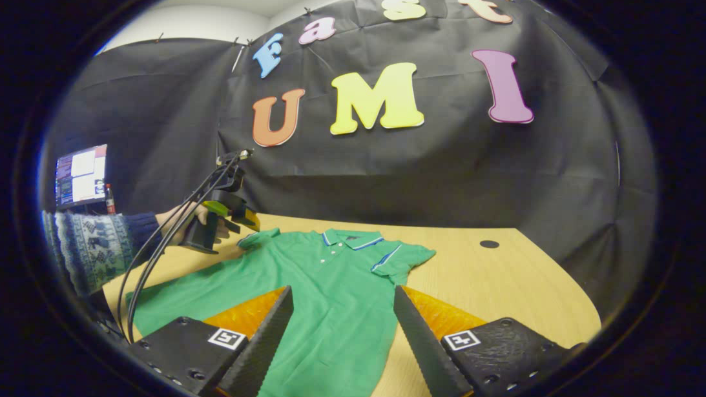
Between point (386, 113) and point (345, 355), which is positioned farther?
point (386, 113)

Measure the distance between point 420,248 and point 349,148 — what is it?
0.461 meters

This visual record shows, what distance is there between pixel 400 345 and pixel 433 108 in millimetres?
686

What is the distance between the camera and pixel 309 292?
30.7cm

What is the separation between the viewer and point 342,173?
2.414ft

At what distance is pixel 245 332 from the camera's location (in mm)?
71

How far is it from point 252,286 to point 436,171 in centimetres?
60.2

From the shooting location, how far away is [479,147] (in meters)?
0.529

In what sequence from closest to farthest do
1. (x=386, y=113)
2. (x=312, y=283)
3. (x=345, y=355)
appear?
(x=345, y=355)
(x=312, y=283)
(x=386, y=113)

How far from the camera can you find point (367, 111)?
67.6 cm

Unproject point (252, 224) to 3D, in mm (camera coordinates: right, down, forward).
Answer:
(-231, 67, 430)

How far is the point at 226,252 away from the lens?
0.445 metres

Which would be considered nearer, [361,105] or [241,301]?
[241,301]

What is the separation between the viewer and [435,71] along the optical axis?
0.537 metres

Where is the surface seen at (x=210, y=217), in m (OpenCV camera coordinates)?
(-0.263, 0.039, 0.313)

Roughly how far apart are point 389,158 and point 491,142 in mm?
343

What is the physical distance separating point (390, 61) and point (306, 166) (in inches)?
22.89

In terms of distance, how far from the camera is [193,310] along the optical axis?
20.8cm

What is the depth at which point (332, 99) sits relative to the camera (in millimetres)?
730

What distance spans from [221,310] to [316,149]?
689 mm

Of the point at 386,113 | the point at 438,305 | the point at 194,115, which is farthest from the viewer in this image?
the point at 194,115

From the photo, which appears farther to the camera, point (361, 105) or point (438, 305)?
point (361, 105)

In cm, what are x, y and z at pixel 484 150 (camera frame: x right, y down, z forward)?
(40.5, -16.7, 52.6)
